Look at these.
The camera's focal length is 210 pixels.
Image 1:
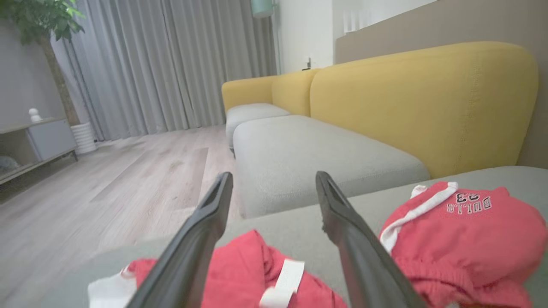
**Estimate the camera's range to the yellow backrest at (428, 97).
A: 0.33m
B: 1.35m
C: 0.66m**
C

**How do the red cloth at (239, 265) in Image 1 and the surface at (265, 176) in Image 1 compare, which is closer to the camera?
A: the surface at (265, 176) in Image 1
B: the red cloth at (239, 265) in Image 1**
B

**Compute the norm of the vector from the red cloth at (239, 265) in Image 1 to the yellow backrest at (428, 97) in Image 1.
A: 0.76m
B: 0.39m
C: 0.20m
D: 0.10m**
A

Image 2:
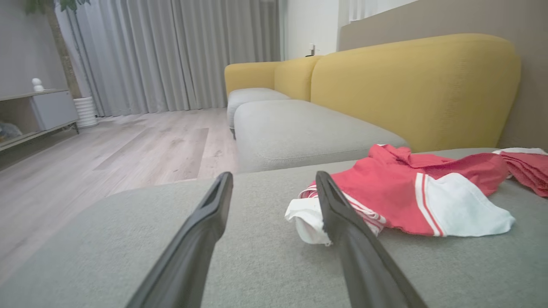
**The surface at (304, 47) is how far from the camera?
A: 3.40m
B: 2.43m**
B

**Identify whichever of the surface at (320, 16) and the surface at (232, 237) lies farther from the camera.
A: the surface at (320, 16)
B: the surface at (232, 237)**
A

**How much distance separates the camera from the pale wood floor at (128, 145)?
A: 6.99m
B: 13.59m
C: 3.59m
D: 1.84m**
D

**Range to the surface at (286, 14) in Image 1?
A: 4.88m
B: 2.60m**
B

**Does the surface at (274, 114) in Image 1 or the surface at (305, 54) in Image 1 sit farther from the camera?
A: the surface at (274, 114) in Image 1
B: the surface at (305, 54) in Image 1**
B

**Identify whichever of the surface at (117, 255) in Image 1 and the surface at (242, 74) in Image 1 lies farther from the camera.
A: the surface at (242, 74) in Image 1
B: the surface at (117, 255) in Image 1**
A

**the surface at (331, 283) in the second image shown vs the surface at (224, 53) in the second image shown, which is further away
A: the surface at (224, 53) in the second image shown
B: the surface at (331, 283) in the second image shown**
A

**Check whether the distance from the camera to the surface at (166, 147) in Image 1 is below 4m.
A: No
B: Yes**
B

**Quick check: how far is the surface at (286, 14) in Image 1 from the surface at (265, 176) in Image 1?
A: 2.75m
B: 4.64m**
A

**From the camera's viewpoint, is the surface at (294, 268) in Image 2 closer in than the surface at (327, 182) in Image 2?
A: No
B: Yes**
A

